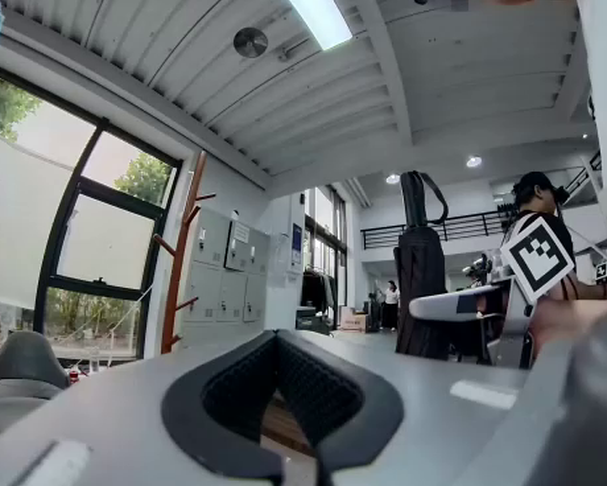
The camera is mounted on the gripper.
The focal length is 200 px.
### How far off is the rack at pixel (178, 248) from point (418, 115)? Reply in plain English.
The Euclidean distance from point (418, 115) to the rack at pixel (178, 248) measures 2.39 m.

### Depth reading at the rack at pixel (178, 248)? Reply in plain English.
The distance between the lens and the rack at pixel (178, 248) is 0.57 m.

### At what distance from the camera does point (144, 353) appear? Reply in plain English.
The camera's distance to point (144, 353) comes out to 1.42 m.

